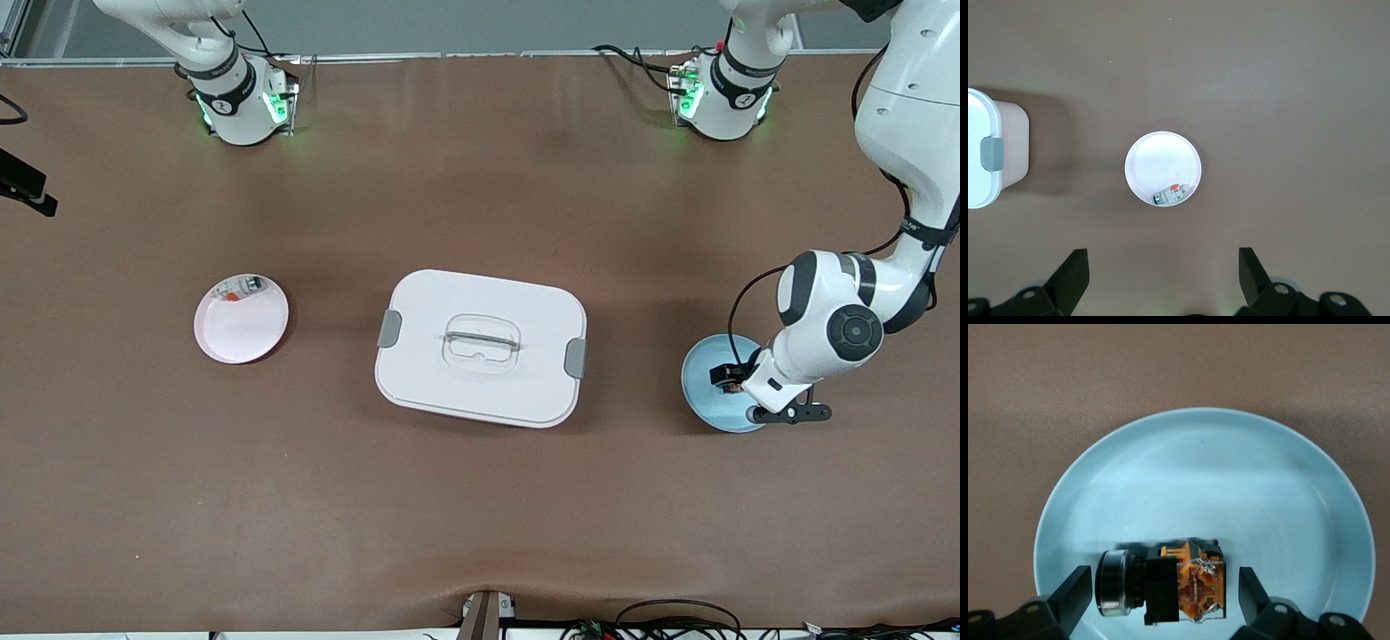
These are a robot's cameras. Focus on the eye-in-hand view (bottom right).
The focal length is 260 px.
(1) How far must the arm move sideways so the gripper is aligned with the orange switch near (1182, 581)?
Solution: right by 0.4 inches
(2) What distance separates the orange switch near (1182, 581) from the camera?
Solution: 5.1 inches
